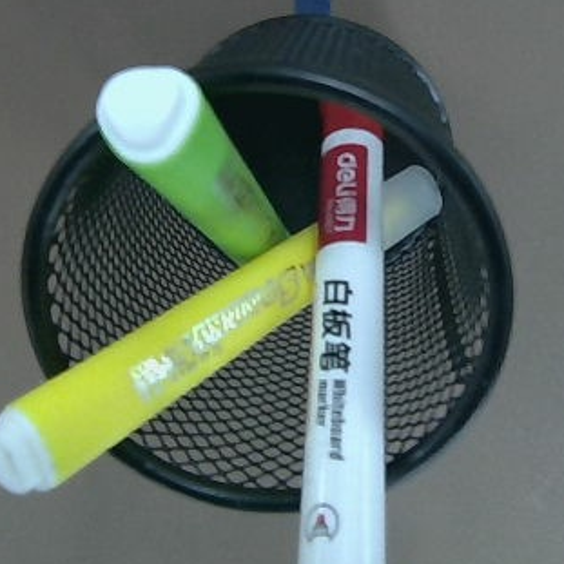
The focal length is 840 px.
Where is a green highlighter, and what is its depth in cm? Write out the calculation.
Location: (207, 173)
Edges: (150, 187), (229, 139)
Span in the image = √((229 - 150)² + (187 - 139)²) = 92 px
Actual span ≈ 1.5 cm
Depth = focal length · actual span / span in the image = 840 · 1.5 / 92 = 13.7 cm
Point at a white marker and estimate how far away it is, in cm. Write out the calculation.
Location: (340, 363)
Edges: (310, 359), (383, 363)
Span in the image = √((383 - 310)² + (363 - 359)²) = 73 px
Actual span ≈ 1.3 cm
Depth = focal length · actual span / span in the image = 840 · 1.3 / 73 = 15.0 cm
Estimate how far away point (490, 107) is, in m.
0.236
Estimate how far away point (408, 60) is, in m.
0.230
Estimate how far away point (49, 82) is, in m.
0.237
